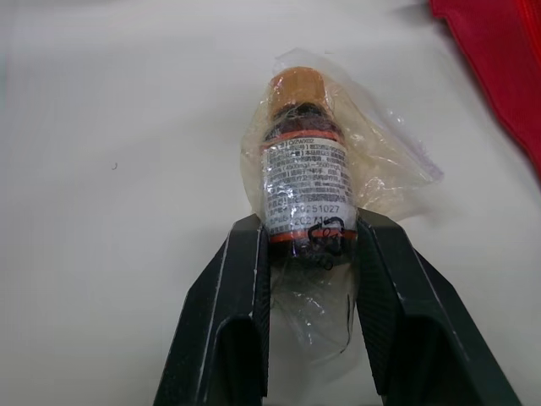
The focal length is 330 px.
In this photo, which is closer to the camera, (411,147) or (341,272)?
(341,272)

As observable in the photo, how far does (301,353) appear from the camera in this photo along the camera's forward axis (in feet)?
0.284

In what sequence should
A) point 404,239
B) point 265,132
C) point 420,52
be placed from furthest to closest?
point 420,52 → point 265,132 → point 404,239

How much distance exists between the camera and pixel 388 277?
0.064 m

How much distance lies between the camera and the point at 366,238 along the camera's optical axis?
77 millimetres

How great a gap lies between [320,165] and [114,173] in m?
0.078

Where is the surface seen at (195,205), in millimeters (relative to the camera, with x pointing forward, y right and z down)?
(109, -26, 1)

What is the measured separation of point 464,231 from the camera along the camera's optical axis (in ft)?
0.351

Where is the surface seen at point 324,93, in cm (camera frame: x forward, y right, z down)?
(10.6, 1.6, -3.6)

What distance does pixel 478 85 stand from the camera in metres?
0.139

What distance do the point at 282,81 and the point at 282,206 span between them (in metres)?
0.048

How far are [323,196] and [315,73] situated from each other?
0.164 ft

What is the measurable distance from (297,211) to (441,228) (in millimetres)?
55

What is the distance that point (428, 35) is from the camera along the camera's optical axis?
0.502 feet

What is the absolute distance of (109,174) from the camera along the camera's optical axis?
120 mm

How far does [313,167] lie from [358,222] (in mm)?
18

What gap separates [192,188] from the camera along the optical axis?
0.370 feet

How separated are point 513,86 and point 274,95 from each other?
101 mm

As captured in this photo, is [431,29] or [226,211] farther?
[431,29]

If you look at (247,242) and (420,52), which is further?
(420,52)

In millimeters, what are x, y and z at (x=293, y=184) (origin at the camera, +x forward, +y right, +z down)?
(84, 5, -5)

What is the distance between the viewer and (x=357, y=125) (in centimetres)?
11.3

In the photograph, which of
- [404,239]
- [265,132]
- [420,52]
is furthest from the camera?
[420,52]
